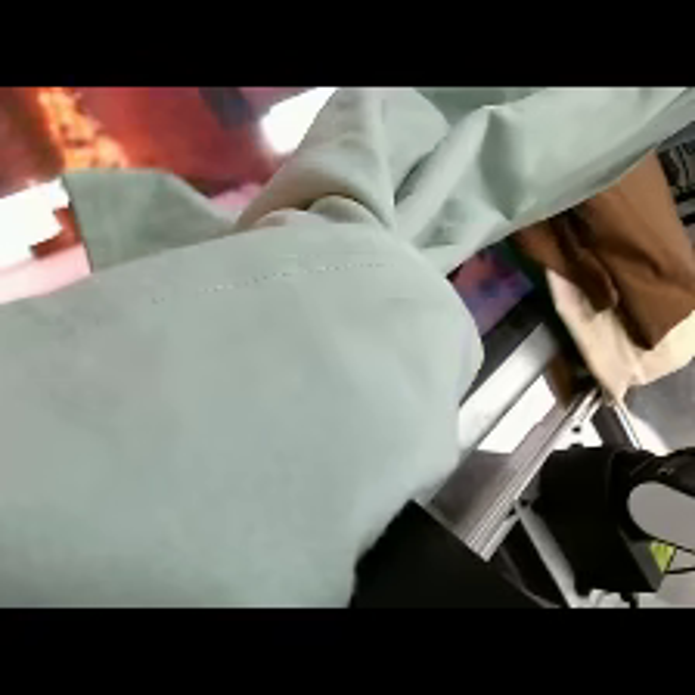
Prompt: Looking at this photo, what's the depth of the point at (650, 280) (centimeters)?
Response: 78.6

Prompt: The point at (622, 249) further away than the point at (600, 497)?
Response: yes

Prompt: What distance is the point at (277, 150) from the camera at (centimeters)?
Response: 60.5

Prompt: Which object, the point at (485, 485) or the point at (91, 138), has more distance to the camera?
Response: point at (485, 485)

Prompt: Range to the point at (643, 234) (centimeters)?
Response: 76.6

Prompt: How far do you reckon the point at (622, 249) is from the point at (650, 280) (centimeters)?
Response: 5.1

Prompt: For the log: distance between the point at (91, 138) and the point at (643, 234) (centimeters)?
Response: 55.3

